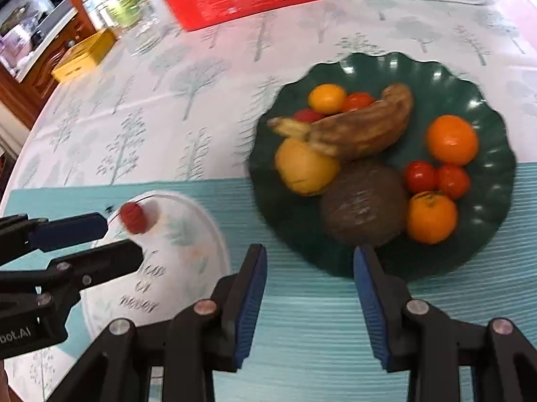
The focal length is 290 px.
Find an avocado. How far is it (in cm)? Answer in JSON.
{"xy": [363, 205], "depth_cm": 18.9}
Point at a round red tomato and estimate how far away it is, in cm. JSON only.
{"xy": [355, 100], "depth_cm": 26.2}
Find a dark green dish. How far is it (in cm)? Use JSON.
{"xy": [294, 216], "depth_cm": 23.2}
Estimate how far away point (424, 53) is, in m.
0.327
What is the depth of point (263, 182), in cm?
24.8
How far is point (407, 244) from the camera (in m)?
0.209
